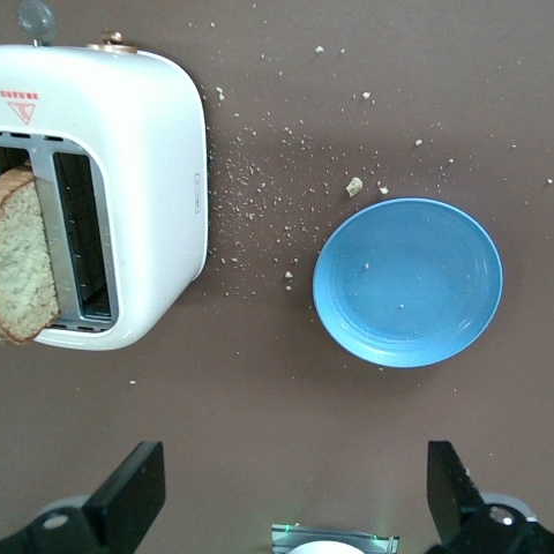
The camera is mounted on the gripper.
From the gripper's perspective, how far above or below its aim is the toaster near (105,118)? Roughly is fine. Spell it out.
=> Up by sixteen centimetres.
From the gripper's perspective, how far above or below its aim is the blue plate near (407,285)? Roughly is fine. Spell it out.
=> Up by three centimetres.
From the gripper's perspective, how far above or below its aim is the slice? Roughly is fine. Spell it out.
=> Up by six centimetres.
